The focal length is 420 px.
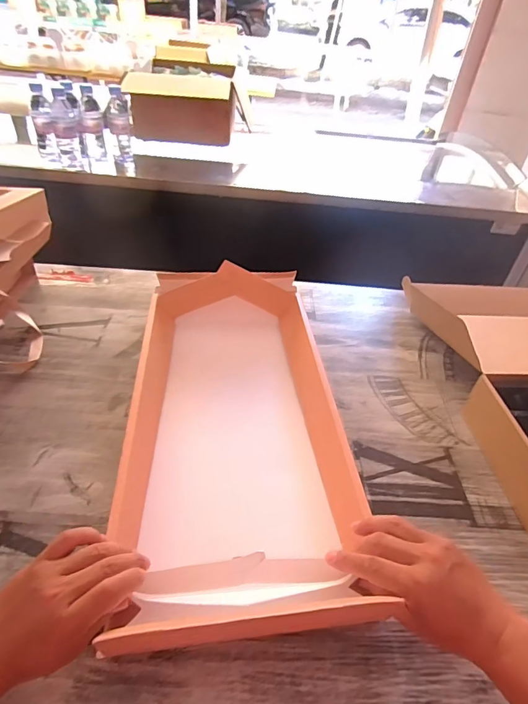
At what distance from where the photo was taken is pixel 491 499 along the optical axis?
564mm

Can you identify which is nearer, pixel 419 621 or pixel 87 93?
pixel 419 621

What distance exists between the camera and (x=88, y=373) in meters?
0.68

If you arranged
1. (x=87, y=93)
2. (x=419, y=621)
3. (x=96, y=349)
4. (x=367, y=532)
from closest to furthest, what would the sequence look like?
(x=419, y=621) → (x=367, y=532) → (x=96, y=349) → (x=87, y=93)

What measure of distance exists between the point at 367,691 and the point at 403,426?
0.34 m

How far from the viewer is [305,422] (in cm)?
62.7

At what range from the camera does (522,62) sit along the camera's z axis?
1.88 metres

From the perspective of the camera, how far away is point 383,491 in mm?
561

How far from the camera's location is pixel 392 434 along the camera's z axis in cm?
62.9

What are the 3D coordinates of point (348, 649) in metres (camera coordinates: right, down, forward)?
(0.084, 0.295, 0.416)

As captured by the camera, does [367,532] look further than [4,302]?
No

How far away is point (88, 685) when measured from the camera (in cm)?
37.7

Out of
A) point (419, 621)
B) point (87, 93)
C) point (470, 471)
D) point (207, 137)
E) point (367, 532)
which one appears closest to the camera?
point (419, 621)

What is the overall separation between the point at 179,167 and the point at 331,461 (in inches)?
40.81

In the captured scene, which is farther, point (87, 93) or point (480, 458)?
point (87, 93)

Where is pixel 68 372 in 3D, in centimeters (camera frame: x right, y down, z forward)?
(-31.3, 3.3, 67.0)

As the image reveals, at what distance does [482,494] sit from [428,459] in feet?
0.26

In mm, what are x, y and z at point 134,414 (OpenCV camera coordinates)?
(-168, 81, 544)

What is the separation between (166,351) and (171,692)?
45.3cm

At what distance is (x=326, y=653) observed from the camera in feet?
1.34

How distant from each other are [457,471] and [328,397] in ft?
0.69

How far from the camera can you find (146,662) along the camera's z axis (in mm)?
391

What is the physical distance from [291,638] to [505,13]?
246.8 centimetres
